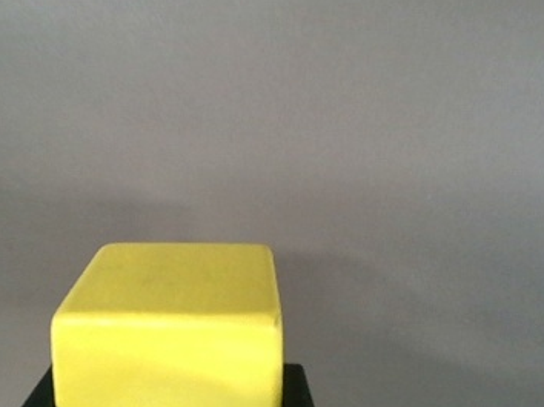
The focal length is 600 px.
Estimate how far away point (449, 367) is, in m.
0.227
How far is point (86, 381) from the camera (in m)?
0.125
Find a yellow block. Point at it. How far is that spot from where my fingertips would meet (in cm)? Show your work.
Where the fingertips would meet: at (179, 397), depth: about 16.4 cm
Yellow block: at (169, 330), depth: about 12.1 cm
Forward = object depth - fingertip depth = 12.1 - 16.4 = -4.3 cm
Right of the fingertips: about 0.1 cm
Down from the fingertips: about -2.9 cm
Total distance = sqrt(forward^2 + right^2 + down^2) = sqrt((-4.3)^2 + 0.1^2 + (-2.9)^2) = 5.2 cm
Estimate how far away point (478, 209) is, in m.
0.215
